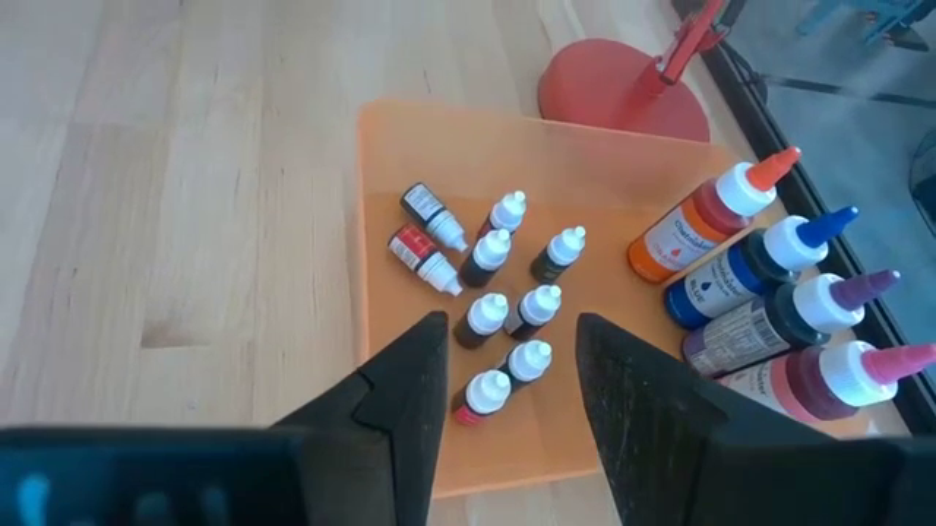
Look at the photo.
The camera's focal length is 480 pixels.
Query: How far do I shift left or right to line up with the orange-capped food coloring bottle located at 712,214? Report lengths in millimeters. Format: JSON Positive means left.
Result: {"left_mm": -133}
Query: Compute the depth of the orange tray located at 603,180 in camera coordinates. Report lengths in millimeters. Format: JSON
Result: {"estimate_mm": 325}
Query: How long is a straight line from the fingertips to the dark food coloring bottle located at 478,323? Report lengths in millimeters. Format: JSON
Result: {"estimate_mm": 129}
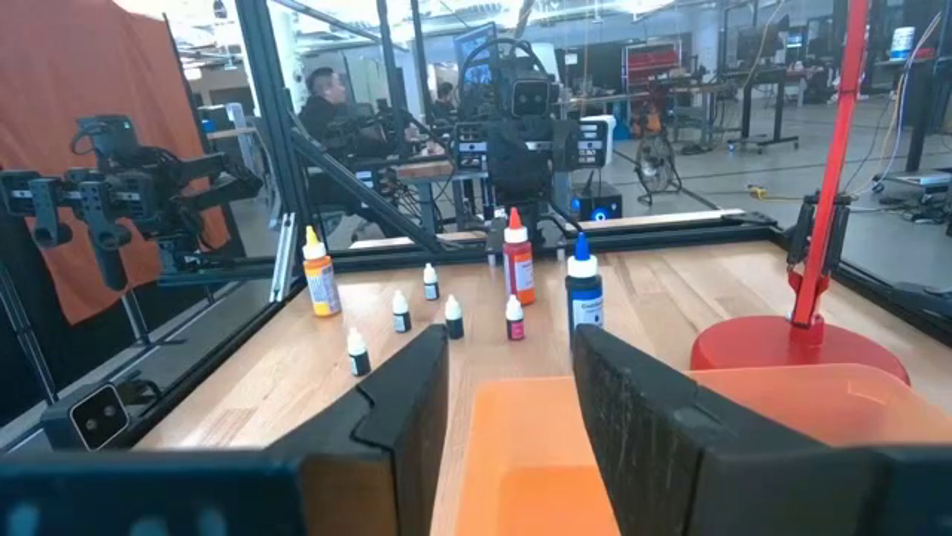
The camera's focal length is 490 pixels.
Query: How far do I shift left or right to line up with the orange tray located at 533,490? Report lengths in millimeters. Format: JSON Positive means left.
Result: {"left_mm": -27}
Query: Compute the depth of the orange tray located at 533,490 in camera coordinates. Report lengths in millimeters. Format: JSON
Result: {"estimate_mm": 321}
